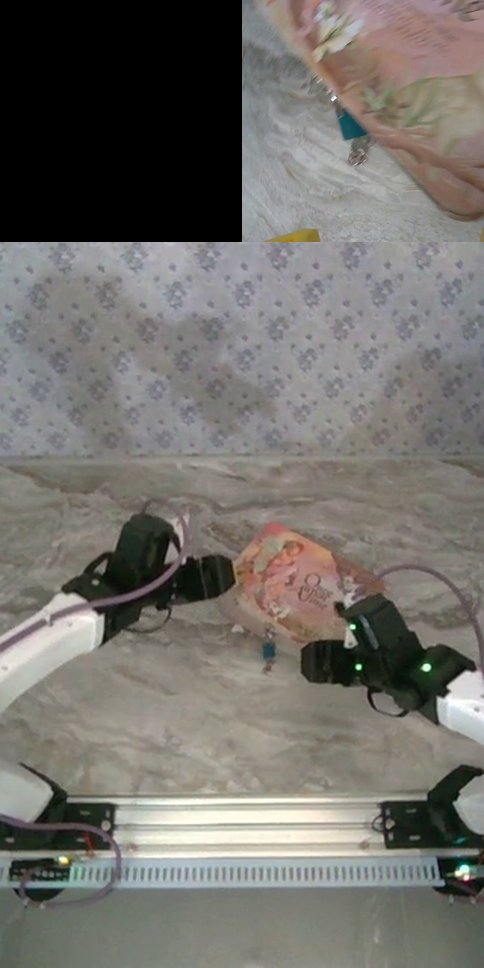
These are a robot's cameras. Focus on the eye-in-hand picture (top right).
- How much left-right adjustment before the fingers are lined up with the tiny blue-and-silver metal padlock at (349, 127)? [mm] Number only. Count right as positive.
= -39
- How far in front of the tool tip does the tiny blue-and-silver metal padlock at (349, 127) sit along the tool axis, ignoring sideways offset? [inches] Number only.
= 4.6
